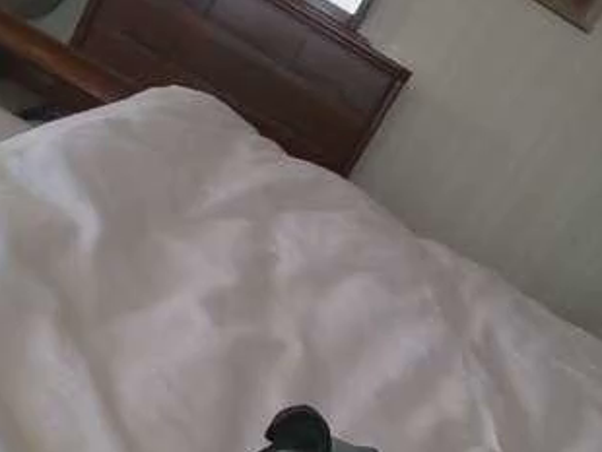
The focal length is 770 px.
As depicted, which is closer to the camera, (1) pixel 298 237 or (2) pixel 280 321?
(2) pixel 280 321

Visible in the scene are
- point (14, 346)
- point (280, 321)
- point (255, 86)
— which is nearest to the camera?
point (14, 346)

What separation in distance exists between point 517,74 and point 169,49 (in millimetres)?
1495

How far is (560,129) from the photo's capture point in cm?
340.9

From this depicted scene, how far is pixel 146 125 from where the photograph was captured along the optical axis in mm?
918

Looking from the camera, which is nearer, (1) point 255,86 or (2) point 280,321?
(2) point 280,321

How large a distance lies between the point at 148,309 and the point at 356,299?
32.8cm

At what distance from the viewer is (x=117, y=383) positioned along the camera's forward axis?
401mm

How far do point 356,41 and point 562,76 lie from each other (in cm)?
104.4

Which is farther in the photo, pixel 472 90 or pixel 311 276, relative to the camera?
pixel 472 90

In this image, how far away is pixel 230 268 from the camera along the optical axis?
0.680 meters

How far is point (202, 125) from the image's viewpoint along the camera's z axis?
114.0cm

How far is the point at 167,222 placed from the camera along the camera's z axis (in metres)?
0.710

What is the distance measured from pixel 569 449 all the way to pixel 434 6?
2.788 meters

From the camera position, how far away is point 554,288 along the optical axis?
3590mm

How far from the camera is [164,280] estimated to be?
1.894 feet

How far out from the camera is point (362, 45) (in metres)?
2.854

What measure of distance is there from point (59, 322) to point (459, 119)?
3.129 meters

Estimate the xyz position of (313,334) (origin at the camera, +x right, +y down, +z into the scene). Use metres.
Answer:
(0.011, 0.093, 0.646)

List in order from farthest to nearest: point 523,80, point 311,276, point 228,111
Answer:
point 523,80 > point 228,111 > point 311,276

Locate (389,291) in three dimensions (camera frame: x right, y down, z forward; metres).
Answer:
(0.101, 0.077, 0.878)

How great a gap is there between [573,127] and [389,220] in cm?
235.2

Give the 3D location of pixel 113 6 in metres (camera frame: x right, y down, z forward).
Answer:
(-0.671, -0.781, 2.785)
